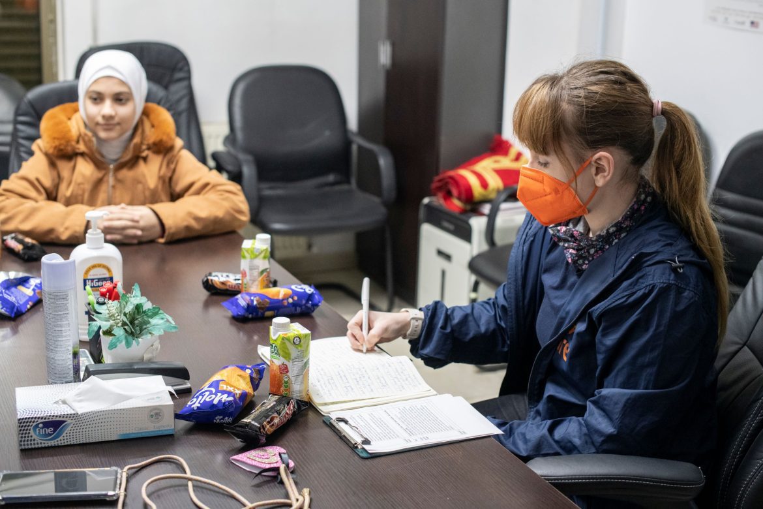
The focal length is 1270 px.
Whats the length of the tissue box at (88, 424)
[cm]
21.8 cm
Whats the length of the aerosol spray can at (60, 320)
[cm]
19.1 cm
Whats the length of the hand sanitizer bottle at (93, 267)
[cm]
21.9 cm
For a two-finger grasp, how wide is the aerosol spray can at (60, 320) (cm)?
4.8 cm
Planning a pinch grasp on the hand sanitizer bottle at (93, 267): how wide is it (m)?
0.089 m
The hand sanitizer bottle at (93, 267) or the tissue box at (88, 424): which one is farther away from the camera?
the hand sanitizer bottle
